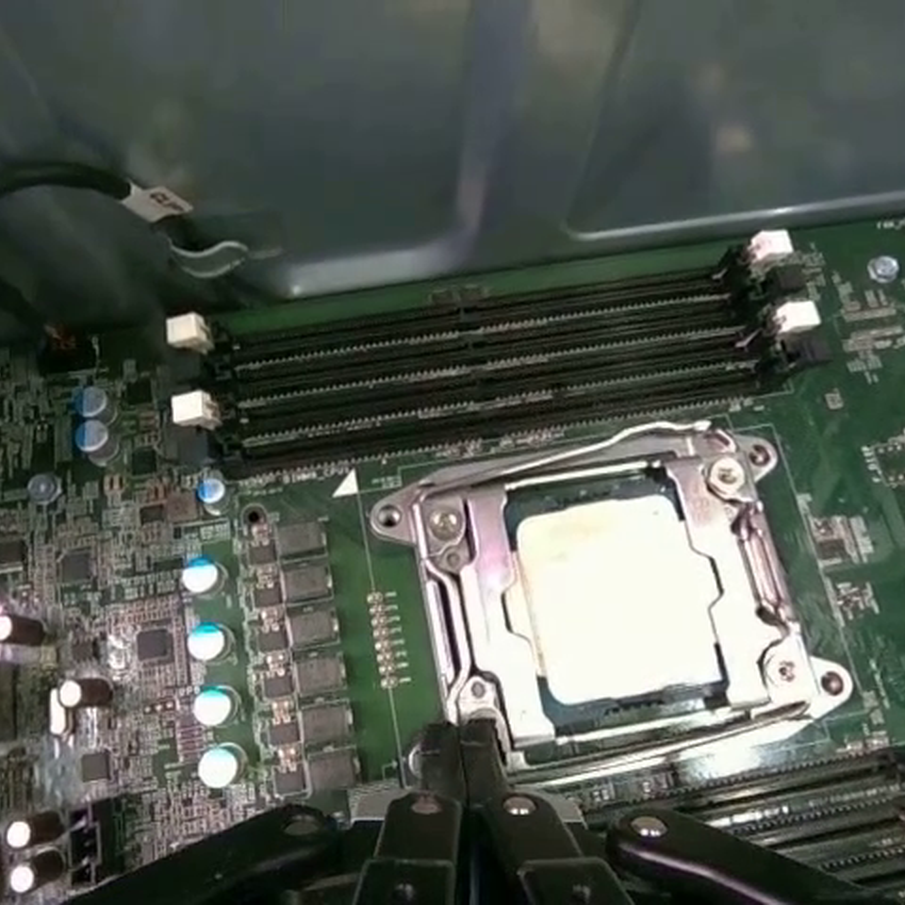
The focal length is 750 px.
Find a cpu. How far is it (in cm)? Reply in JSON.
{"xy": [621, 596], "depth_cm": 17.1}
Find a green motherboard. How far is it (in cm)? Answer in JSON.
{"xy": [59, 568], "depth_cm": 17.8}
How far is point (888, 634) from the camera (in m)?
0.18
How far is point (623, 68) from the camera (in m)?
0.15
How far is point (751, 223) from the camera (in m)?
0.21
